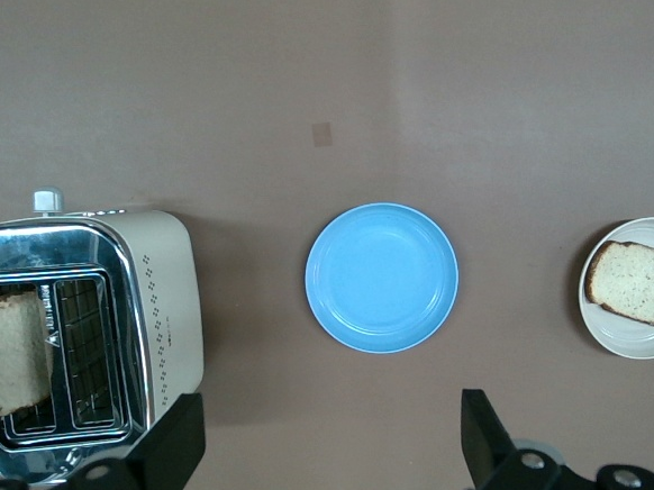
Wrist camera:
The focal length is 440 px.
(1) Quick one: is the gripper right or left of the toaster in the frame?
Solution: Right.
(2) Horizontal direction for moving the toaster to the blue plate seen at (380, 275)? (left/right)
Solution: Right.
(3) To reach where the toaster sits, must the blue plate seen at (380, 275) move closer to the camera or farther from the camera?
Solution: Closer.
